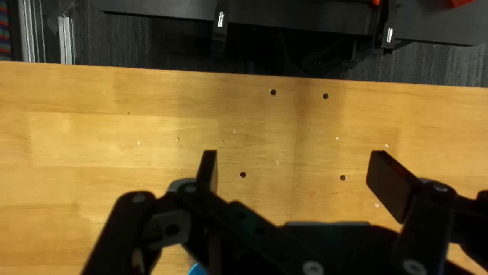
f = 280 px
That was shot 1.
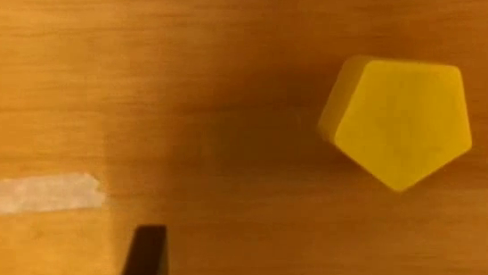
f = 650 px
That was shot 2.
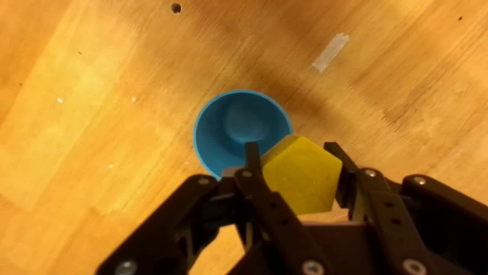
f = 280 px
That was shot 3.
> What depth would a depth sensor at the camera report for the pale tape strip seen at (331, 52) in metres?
0.282 m.
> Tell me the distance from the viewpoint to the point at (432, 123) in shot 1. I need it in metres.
0.453 m.
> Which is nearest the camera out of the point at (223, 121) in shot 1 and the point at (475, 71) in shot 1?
The point at (223, 121) in shot 1.
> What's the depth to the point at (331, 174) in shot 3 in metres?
0.144 m.
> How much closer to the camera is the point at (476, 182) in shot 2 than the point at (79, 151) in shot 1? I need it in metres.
0.165 m.
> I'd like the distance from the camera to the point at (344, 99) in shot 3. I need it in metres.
0.291 m.
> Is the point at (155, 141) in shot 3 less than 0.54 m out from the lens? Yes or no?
Yes.
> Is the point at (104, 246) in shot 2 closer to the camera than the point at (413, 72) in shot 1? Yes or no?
Yes.
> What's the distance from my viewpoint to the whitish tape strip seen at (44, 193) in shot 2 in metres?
0.245 m.
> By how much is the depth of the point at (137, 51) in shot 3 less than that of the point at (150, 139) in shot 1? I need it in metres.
0.123 m.
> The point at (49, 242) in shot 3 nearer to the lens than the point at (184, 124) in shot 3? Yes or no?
No.
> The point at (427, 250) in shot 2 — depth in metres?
0.248 m.
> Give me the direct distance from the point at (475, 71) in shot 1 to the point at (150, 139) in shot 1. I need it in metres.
1.527 m.
